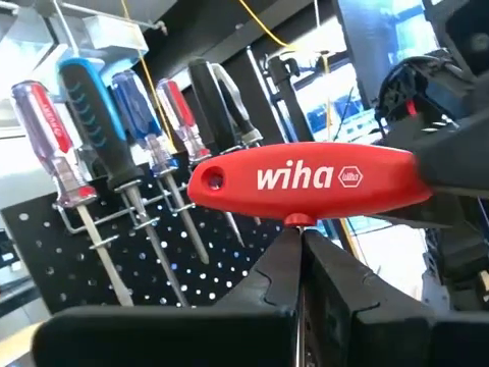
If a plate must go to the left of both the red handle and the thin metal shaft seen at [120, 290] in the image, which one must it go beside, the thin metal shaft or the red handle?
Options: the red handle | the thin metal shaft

the thin metal shaft

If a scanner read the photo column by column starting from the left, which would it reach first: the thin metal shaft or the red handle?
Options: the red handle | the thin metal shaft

the thin metal shaft

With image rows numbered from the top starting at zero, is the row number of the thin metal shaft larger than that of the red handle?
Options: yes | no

yes

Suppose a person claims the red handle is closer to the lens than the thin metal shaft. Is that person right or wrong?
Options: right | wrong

right

